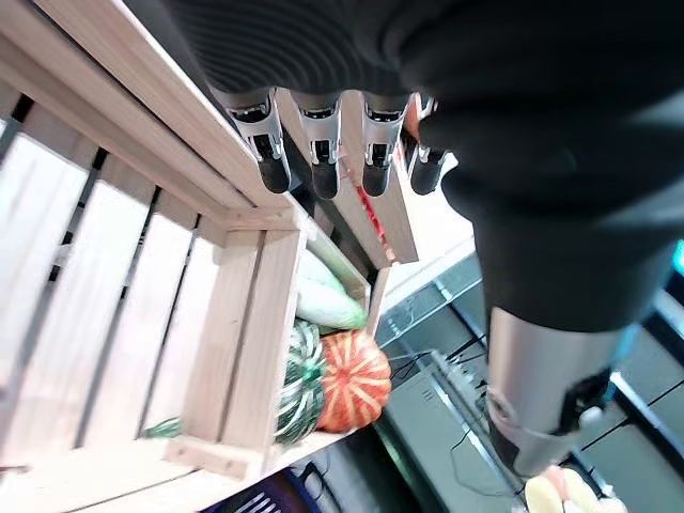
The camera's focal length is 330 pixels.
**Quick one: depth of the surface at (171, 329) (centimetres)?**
Maybe 43.8 centimetres.

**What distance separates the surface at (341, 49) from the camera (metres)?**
Approximately 0.067 metres.

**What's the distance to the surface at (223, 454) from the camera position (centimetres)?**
The camera is 40.5 centimetres from the surface at (223, 454).

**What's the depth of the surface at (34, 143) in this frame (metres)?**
Looks like 0.291 metres.

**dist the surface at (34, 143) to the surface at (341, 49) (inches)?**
That's roughly 14.1 inches.

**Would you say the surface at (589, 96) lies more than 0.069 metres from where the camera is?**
no

